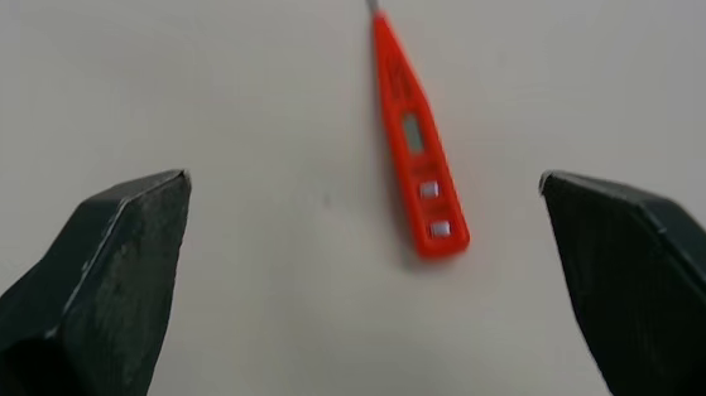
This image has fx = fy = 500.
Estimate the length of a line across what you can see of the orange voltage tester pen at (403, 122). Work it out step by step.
Physical size ≈ 1.6 cm
Endpoints: (385, 128), (430, 114)
Apparent size = √((430 − 385)² + (128 − 114)²) = 47 px
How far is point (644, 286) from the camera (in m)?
0.067
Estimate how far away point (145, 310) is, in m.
0.073
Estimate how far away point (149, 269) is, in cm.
7.5
